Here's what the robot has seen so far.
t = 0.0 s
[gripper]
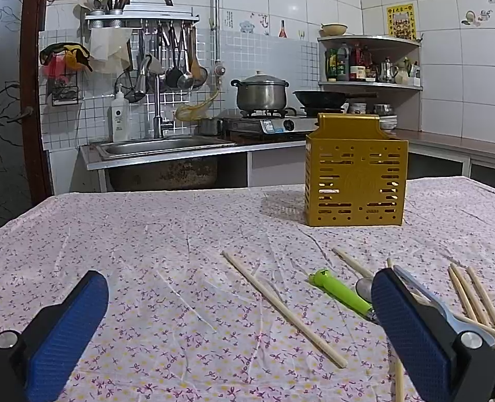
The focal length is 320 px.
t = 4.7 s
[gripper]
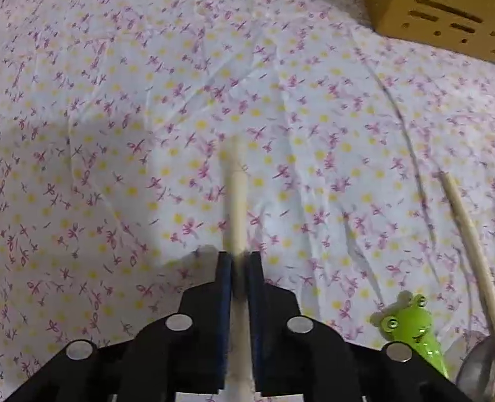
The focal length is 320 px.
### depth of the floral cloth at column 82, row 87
About 12.2 centimeters.

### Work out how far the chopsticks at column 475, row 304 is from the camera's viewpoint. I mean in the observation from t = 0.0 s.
Around 24.6 centimeters.

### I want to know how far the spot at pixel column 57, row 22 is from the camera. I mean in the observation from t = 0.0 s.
Maybe 119.1 centimeters.

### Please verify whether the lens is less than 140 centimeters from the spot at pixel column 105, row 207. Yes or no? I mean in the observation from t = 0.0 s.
yes

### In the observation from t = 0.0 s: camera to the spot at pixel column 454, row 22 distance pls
Roughly 157.8 centimeters from the viewpoint.

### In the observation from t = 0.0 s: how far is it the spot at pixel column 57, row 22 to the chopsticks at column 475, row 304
Around 178.7 centimeters, point to point.

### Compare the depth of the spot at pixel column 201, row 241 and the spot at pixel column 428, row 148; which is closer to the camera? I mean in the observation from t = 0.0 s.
The spot at pixel column 201, row 241 is nearer.

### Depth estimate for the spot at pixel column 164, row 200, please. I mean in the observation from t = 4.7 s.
Depth: 11.4 centimeters.

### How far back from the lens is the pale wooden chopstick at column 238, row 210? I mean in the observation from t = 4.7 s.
Its depth is about 11.4 centimeters.

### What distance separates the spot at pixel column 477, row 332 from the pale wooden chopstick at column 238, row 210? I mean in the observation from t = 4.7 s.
Looks like 12.1 centimeters.

